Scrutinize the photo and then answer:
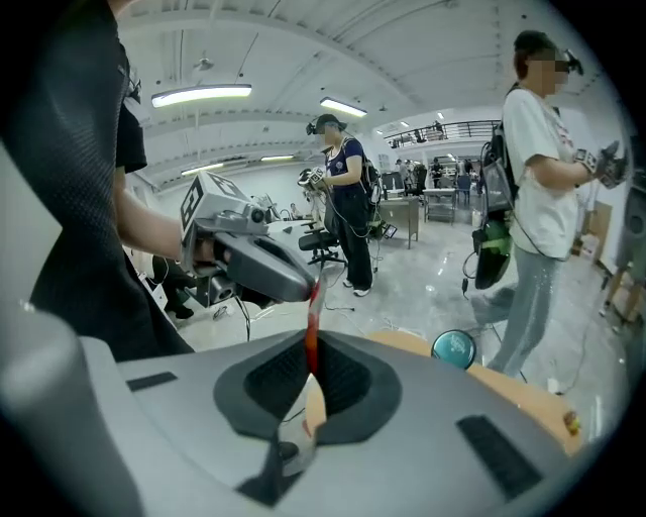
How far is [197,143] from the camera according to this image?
2.26 m

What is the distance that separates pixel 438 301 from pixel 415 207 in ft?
4.87

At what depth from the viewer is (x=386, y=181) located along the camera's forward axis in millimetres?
3605

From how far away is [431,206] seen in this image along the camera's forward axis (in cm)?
306.7

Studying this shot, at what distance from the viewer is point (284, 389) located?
7.8cm

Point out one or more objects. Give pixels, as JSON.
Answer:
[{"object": "packet", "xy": [311, 328]}]

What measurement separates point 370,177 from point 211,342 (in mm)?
2114

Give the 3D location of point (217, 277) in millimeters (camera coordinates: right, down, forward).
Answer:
(-115, 23, 156)

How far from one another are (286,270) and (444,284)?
183.0 cm

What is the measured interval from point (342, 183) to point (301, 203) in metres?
3.73

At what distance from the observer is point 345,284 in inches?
66.51

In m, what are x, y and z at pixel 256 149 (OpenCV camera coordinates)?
(-1.621, -2.855, 3.399)

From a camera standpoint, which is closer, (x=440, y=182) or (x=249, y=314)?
(x=249, y=314)

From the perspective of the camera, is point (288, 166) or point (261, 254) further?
point (288, 166)

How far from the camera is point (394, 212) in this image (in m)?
2.23

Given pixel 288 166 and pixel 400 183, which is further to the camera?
pixel 288 166

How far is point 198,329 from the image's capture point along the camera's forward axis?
1.35 m

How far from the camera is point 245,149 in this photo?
3.27 metres
